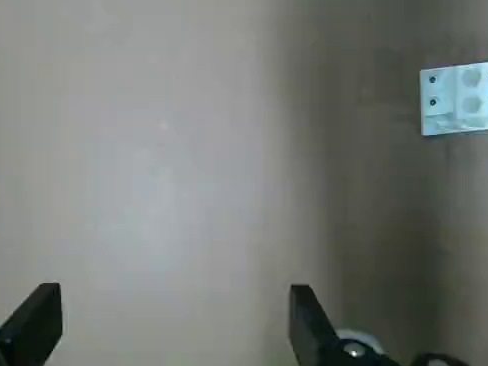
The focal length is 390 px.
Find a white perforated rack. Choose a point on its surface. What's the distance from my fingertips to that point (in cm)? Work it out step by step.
Where the fingertips would meet: at (178, 290), depth ≈ 15.6 cm
White perforated rack: at (467, 98), depth ≈ 57.6 cm
Forward = object depth - fingertip depth = 57.6 - 15.6 = 42.0 cm
Right of the fingertips ≈ 41.1 cm
Down from the fingertips ≈ -15.0 cm
Distance = √(forward² + right² + down²) = √(42.0² + 41.1² + (-15.0)²) = 60.6 cm
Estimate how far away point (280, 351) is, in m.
0.681
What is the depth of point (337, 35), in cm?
58.2
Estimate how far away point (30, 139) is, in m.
0.642
